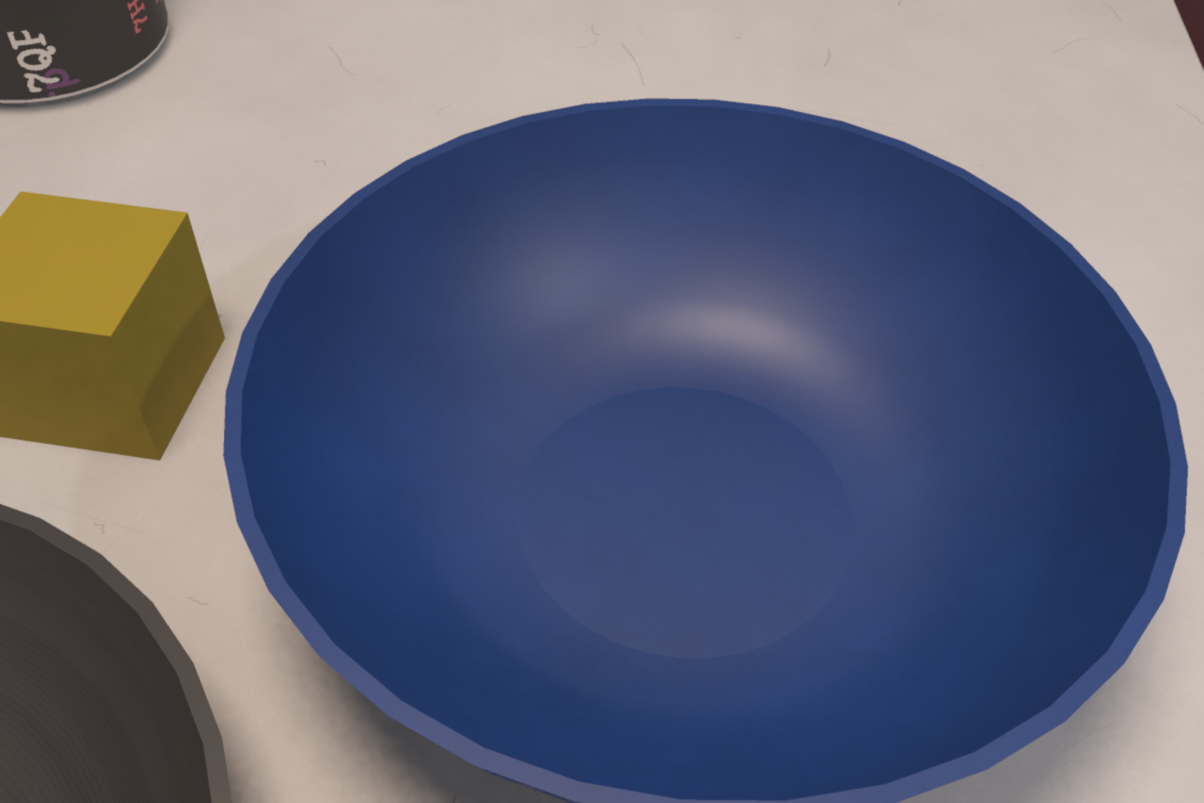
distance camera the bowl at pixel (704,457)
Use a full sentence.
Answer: The photo places the bowl at pixel (704,457) at a depth of 27.4cm.
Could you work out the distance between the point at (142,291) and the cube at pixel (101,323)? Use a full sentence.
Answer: The vector from the point at (142,291) to the cube at pixel (101,323) has a length of 1.2cm.
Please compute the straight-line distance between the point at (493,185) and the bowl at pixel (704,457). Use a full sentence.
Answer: Going straight from the point at (493,185) to the bowl at pixel (704,457) covers 8.0cm.
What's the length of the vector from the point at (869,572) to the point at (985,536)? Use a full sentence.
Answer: The point at (869,572) and the point at (985,536) sit about 2.4cm from each other.
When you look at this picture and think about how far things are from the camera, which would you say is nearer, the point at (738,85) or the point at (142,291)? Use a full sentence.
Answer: Checking the point at (738,85) against the point at (142,291), the one with less depth is the point at (142,291).
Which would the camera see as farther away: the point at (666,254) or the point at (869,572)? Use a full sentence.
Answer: Checking the point at (666,254) against the point at (869,572), the farther from the camera turns out to be the point at (666,254).
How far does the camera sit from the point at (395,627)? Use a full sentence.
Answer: The photo places the point at (395,627) at a depth of 22.3cm.
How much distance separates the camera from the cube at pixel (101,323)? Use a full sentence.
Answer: The photo places the cube at pixel (101,323) at a depth of 24.8cm.
